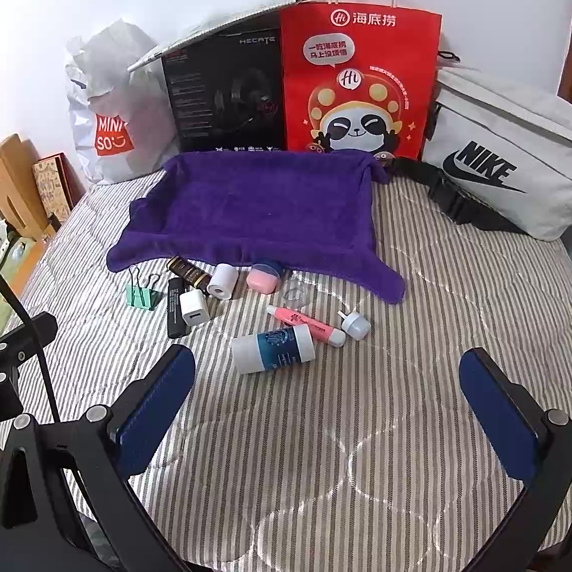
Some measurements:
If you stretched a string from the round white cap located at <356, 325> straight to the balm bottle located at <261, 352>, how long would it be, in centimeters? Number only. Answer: 10
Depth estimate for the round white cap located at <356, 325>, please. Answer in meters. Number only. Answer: 0.30
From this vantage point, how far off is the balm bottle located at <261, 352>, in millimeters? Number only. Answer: 264
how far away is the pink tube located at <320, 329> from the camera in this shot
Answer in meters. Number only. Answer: 0.30
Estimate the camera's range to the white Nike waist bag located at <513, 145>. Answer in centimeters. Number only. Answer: 36
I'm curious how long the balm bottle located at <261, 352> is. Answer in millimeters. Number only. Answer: 75
